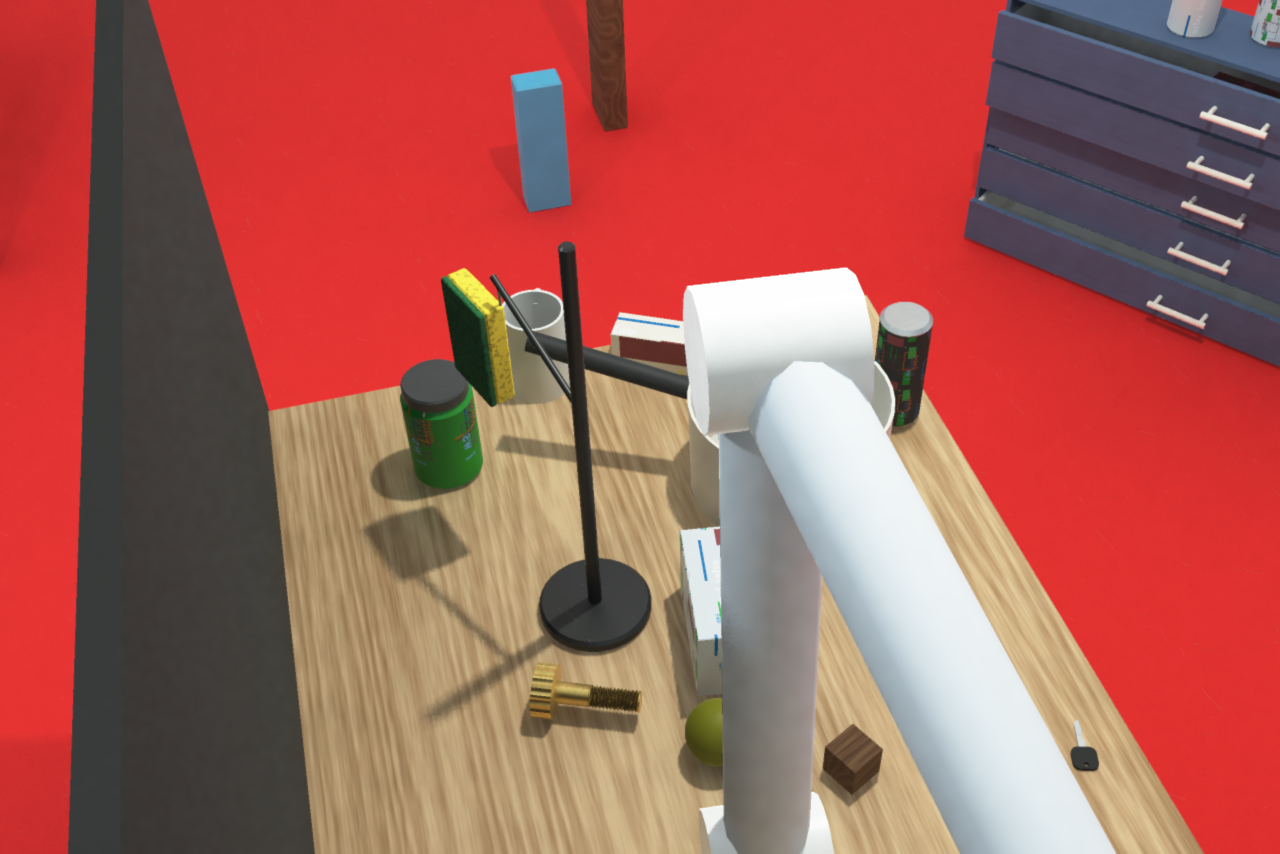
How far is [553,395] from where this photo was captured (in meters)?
1.52

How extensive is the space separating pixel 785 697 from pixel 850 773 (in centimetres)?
31.1

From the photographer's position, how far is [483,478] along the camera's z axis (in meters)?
1.45

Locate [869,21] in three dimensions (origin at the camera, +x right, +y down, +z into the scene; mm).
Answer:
(549, -971, 3360)

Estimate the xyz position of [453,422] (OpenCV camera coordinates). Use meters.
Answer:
(-0.183, -0.004, 1.374)

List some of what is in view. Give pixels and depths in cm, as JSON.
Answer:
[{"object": "jar", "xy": [441, 424], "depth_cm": 137.0}, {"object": "bolt", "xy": [574, 694], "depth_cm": 121.7}]

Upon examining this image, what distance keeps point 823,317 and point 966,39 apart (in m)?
2.79

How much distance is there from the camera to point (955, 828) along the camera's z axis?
2.073 feet

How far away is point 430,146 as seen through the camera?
302.7 cm

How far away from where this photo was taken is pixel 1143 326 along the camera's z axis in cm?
254.0

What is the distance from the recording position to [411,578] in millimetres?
1357

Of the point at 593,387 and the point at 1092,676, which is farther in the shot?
the point at 593,387

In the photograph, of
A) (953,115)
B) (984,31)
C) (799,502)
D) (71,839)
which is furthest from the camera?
(984,31)

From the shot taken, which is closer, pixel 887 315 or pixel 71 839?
pixel 71 839

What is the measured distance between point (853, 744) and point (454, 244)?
5.924 ft

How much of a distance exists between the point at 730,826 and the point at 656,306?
5.606 feet

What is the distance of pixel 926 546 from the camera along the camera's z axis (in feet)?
2.20

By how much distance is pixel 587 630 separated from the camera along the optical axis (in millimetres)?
1289
